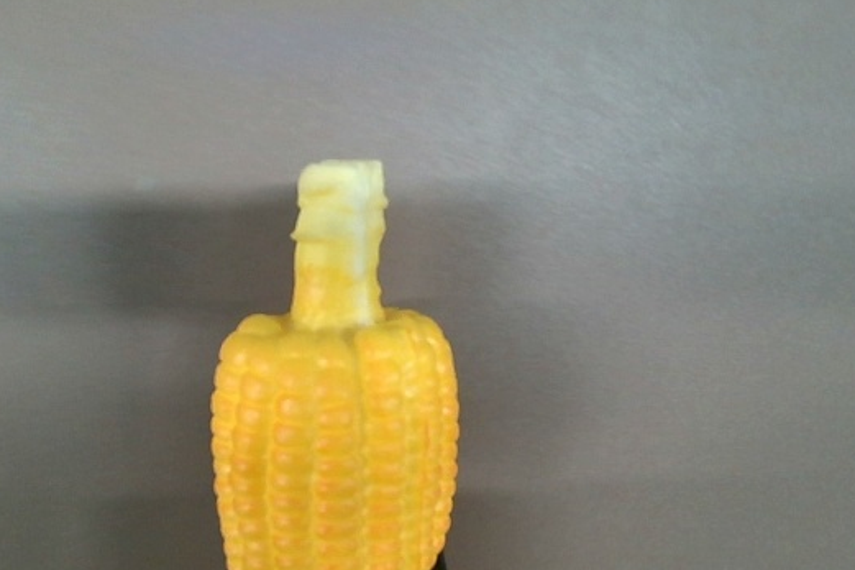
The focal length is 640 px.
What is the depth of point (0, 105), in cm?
16.1
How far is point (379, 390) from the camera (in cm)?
11.5
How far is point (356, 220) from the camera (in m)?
0.12
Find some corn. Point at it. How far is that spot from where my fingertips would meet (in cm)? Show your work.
Where the fingertips would meet: at (341, 567), depth ≈ 16.4 cm
Corn: at (333, 399), depth ≈ 11.4 cm
Ahead = object depth − fingertip depth = 11.4 − 16.4 = -5.0 cm
Right of the fingertips ≈ 0.2 cm
Down from the fingertips ≈ -4.8 cm
Straight-line distance = √(ahead² + right² + down²) = √((-5.0)² + 0.2² + (-4.8)²) = 6.9 cm
